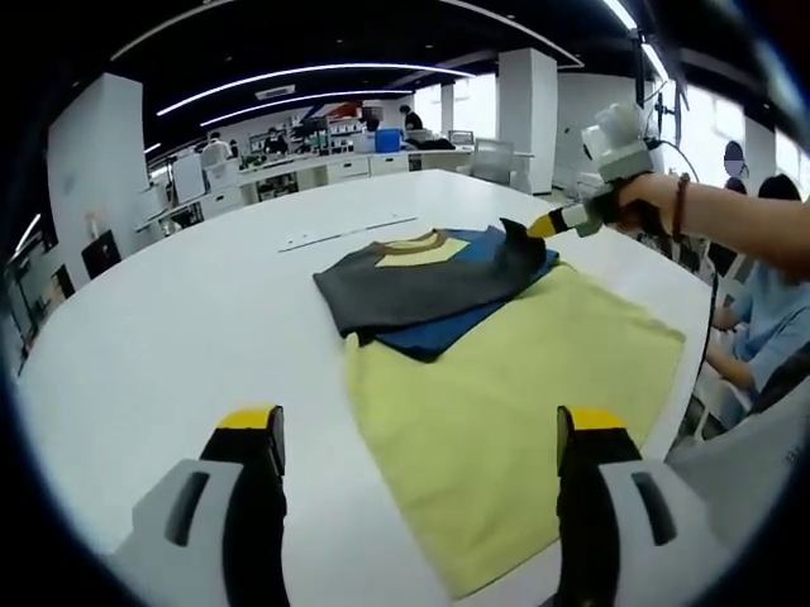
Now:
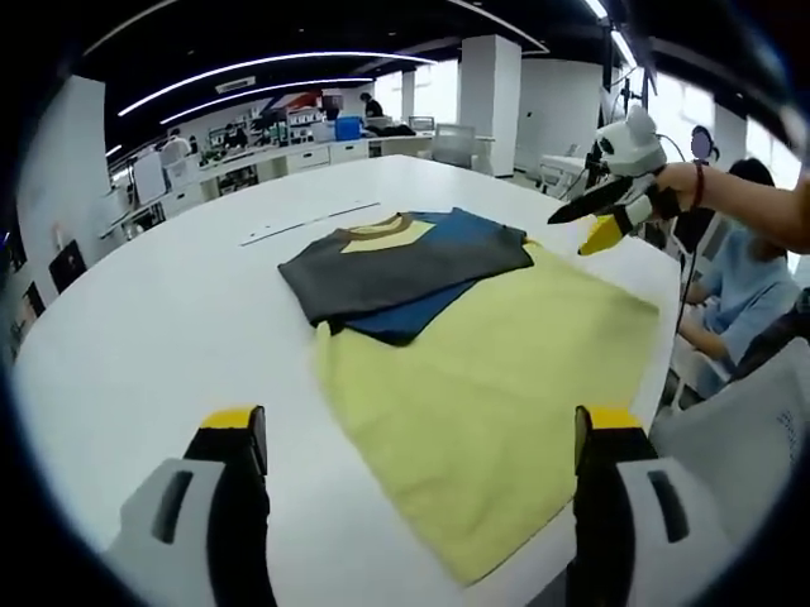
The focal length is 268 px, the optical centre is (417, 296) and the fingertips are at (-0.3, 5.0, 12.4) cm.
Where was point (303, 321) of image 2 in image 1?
[333, 332]
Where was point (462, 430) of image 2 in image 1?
[477, 447]
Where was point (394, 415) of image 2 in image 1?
[414, 428]
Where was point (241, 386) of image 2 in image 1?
[266, 389]
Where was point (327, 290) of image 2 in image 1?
[359, 302]
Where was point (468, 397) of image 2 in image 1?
[487, 415]
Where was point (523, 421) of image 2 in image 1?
[536, 440]
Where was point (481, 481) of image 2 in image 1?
[488, 496]
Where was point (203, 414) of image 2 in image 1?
[221, 415]
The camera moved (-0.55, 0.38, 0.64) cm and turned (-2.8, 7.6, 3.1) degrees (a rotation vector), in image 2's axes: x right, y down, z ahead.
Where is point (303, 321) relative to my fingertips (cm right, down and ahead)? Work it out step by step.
In image 1: (333, 332)
Lens distortion: small
Without the rotation = (333, 332) rotated by (2.8, -7.6, -3.1) degrees = (295, 326)
Shift in x = 295 − 303 = -8 px, too small to triangulate
Depth by eye ≈ 24.9 cm
Right of the camera ≈ -11.4 cm
Down from the camera ≈ 2.5 cm
From the fingertips = (right, down, depth) − fingertips = (-11.4, 2.5, 24.9) − (-0.3, 5.0, 12.4) = (-11.1, -2.5, 12.5) cm
Would closing now pinch that exact spot? no
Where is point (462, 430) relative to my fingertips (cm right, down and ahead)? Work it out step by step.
In image 1: (477, 447)
Lens distortion: too large to triangulate
Depth by eye ≈ 16.5 cm
Right of the camera ≈ 3.1 cm
Down from the camera ≈ 9.2 cm
From the fingertips = (right, down, depth) − fingertips = (3.1, 9.2, 16.5) − (-0.3, 5.0, 12.4) = (3.4, 4.2, 4.1) cm
Would closing now pinch that exact spot? no
